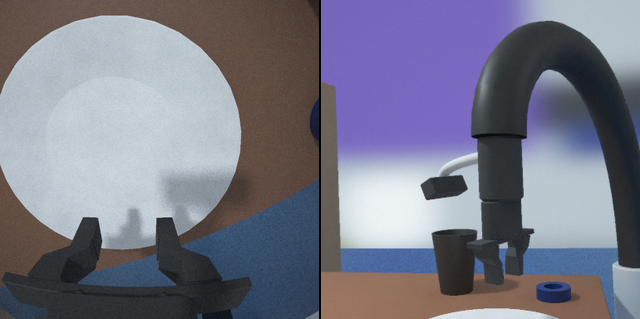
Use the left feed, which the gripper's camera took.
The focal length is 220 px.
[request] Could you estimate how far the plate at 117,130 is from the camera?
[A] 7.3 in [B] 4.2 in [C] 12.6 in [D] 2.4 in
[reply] [A]
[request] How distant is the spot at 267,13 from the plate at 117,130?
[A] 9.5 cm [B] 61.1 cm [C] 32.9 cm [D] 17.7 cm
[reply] [D]
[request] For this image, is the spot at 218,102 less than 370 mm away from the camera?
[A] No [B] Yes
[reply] [B]
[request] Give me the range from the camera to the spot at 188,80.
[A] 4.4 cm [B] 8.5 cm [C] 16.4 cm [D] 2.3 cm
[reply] [C]
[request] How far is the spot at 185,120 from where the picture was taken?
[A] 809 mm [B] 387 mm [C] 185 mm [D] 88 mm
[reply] [C]
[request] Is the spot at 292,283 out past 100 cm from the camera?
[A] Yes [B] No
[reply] [A]
